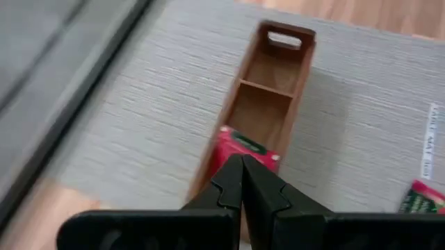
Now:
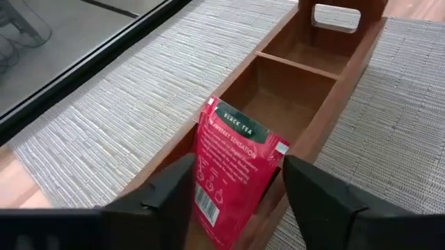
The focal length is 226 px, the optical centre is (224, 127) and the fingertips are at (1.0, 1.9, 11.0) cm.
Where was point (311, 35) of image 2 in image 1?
[268, 48]
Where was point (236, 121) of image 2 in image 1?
[246, 143]
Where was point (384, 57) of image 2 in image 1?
[317, 58]
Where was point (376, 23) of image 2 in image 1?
[311, 47]
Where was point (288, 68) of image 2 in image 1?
[262, 90]
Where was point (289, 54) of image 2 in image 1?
[255, 64]
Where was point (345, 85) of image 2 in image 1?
[297, 101]
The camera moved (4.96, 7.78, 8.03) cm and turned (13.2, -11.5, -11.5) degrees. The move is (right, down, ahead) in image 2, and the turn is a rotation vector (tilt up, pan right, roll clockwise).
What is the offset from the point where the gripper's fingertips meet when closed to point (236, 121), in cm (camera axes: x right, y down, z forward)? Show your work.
Match in image 1: (246, 143)
Lens distortion: small
Without the rotation = (246, 143) rotated by (-13.2, 11.5, 11.5) degrees = (286, 208)
Shift in y = 208 - 121 = 87 px
Pixels from centre = 208 - 127 = 81 px
Depth = (focal length * move down - pixels from centre * move ahead) / shift = (226 * 7.78 - 81 * 8.03) / 87 = (1758.28 - 650.43) / 87 = 1107.85 / 87 = 12.7 cm
Right of the camera = (x - centre x) * depth / focal length = (236 - 224) * 12.7 / 226 = 0.7 cm
Down from the camera = (y - centre y) * depth / focal length = (121 - 127) * 12.7 / 226 = -0.3 cm
From the fingertips = (right, down, depth) - fingertips = (0.7, -0.3, 12.7) - (1.0, 1.9, 11.0) = (-0.3, -2.2, 1.7) cm
Between the fingers? no
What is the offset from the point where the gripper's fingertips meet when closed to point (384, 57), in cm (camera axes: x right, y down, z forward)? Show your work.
Match in image 1: (317, 58)
Lens distortion: small
Without the rotation = (317, 58) rotated by (-13.2, 11.5, 11.5) degrees = (379, 133)
Shift in y = 133 - 57 = 76 px
Pixels from centre = 133 - 127 = 6 px
Depth = (focal length * move down - pixels from centre * move ahead) / shift = (226 * 7.78 - 6 * 8.03) / 76 = (1758.28 - 48.18) / 76 = 1710.1 / 76 = 22.5 cm
Right of the camera ~ 16.2 cm
Down from the camera ~ -7.0 cm
From the fingertips = (right, down, depth) - fingertips = (16.2, -7.0, 22.5) - (1.0, 1.9, 11.0) = (15.2, -8.9, 11.5) cm
Between the fingers? no
